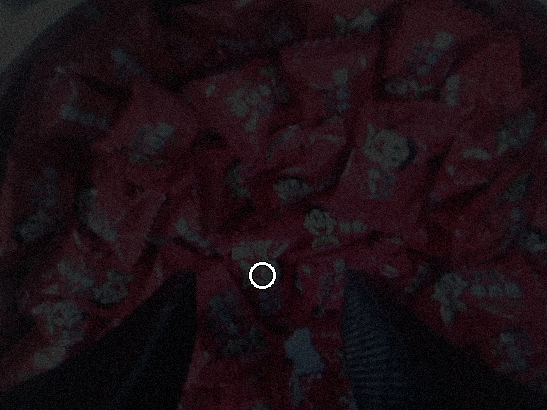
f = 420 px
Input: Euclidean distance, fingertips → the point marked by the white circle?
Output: 0.015 m
